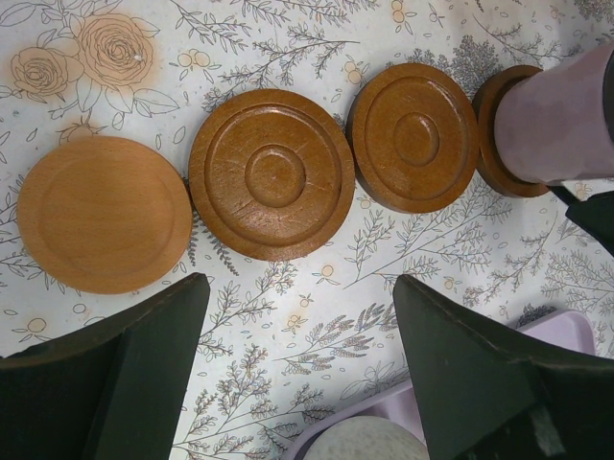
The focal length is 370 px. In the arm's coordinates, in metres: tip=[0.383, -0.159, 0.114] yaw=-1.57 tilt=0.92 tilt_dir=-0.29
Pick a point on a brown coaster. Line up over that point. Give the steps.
Brown coaster: pixel (106, 210)
Spot straight below the gripper: (247, 262)
Gap right in the image ≈ -0.082 m
Gap up in the image ≈ 0.032 m
Image right, in the arm's axes = (cos(yaw), sin(yaw)) = (cos(-1.57), sin(-1.57)) = (0.001, -1.000)
Image up, in the arm's axes = (-sin(yaw), cos(yaw)) = (1.000, 0.001)
Move = gap right × image right + gap up × image up = -0.082 × (0.001, -1.000) + 0.032 × (1.000, 0.001) = (0.032, 0.082) m
Goal = tip + move = (0.383, -0.159) + (0.032, 0.082) = (0.415, -0.077) m
Distance to move = √(0.032² + 0.082²) = 0.088 m
Lined up to begin with (within 0.02 m)? 0.088 ≥ 0.02, so no
